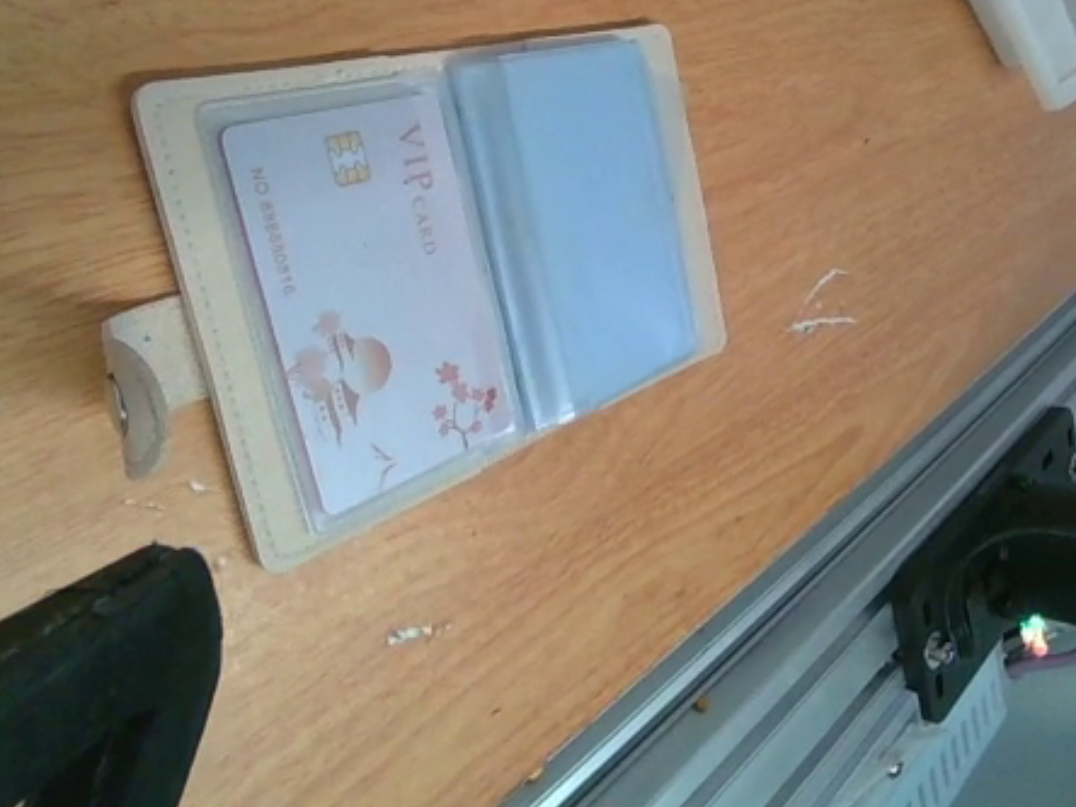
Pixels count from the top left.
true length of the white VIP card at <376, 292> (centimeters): 8.5
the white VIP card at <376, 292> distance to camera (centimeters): 21.5
